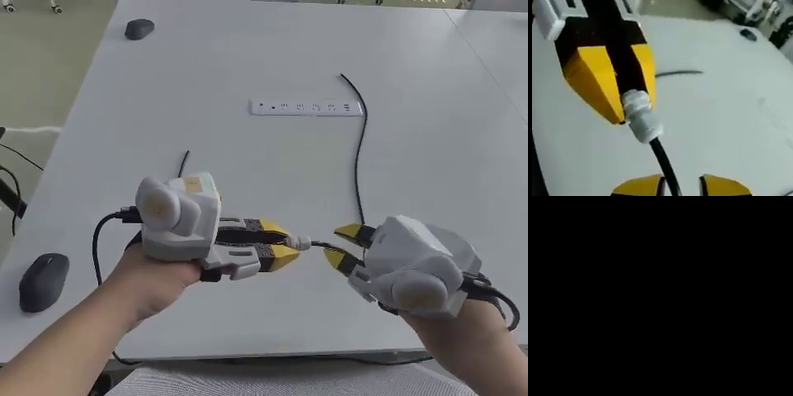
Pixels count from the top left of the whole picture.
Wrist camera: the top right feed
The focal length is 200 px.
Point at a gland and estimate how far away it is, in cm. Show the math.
Pixel: (639, 112)
Edge pixels: (629, 91), (652, 141)
Apparent size = √((652 − 629)² + (141 − 91)²) = 55 px
Physical size ≈ 3.3 cm
Distance = focal length × physical size / apparent size = 200 × 3.3 / 55 = 12.0 cm
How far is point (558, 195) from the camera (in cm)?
21.2
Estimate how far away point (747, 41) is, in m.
0.92
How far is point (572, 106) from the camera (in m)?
0.33
